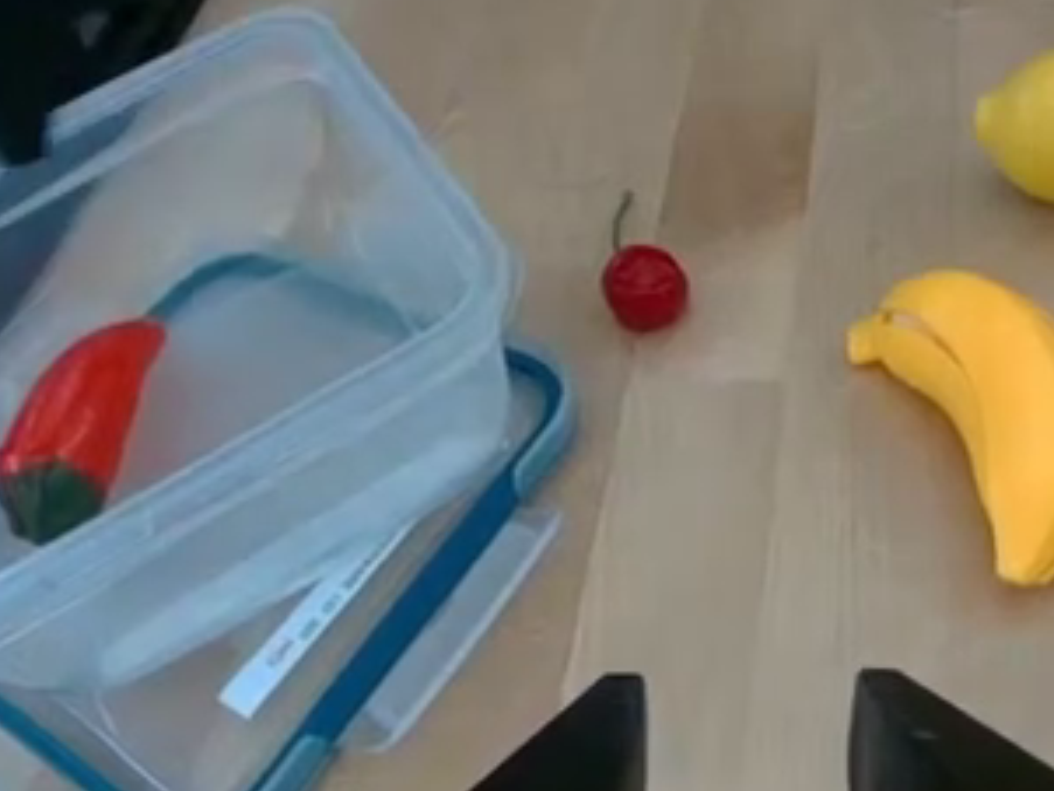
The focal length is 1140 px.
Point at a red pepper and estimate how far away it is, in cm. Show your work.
Pixel: (75, 432)
Edge pixels: (26, 396), (124, 445)
Apparent size = √((124 − 26)² + (445 − 396)²) = 110 px
Actual size ≈ 3.0 cm
Distance from the camera = focal length × actual size ÷ apparent size = 1140 × 3.0 ÷ 110 = 31.1 cm
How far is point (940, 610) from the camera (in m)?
0.272
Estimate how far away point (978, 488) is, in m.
0.270
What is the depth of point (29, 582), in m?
0.232
